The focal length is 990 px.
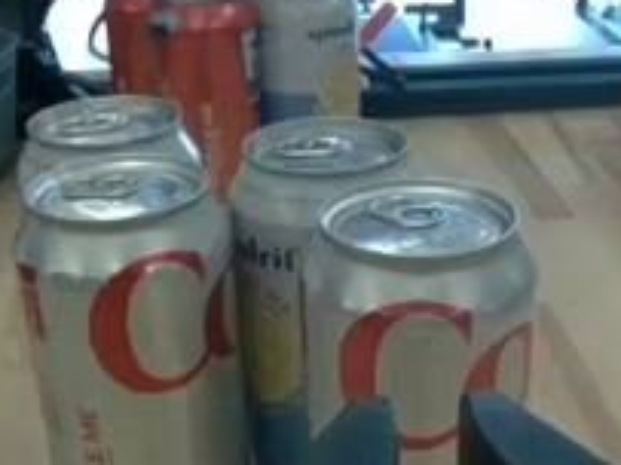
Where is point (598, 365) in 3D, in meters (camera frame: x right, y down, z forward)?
(0.125, 0.058, 0.420)

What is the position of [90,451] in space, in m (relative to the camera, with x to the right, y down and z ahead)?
(-0.065, 0.065, 0.296)

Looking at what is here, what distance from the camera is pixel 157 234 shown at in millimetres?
279

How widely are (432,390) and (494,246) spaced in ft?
0.126

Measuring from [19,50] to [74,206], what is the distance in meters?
0.476

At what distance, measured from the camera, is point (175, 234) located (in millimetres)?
282

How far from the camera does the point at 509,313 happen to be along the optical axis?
0.796 feet

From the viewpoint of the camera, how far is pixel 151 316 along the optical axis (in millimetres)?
279

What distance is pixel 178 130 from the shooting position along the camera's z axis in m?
0.349

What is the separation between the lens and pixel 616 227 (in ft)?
1.812

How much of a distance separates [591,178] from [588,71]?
0.632ft

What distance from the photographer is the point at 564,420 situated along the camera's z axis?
1.256 feet

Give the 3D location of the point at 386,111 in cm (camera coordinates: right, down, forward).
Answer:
(5.9, -9.1, 75.4)

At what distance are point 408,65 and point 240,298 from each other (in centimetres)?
53.0

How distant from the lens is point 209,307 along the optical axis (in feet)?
0.961

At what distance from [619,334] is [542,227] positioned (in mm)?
125

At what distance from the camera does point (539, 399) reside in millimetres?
397
